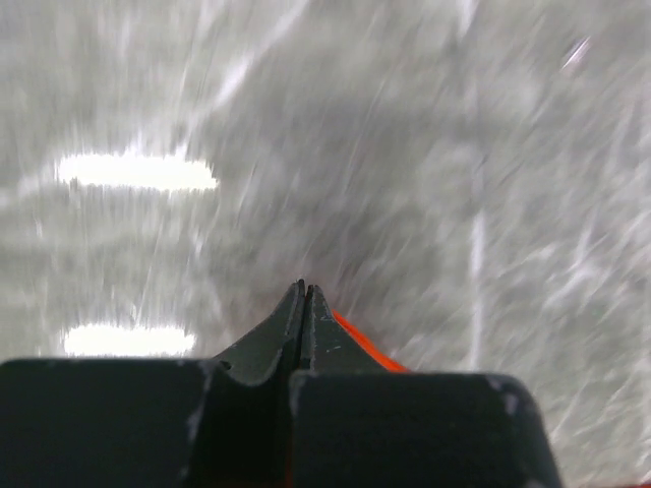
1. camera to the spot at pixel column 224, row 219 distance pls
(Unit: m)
0.17 m
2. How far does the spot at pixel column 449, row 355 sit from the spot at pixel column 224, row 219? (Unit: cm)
13 cm
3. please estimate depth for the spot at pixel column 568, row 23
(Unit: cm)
18 cm
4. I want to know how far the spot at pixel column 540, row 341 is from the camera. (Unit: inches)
8 in
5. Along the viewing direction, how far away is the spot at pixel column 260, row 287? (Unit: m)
0.18 m
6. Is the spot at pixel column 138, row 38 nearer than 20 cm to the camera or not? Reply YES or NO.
YES
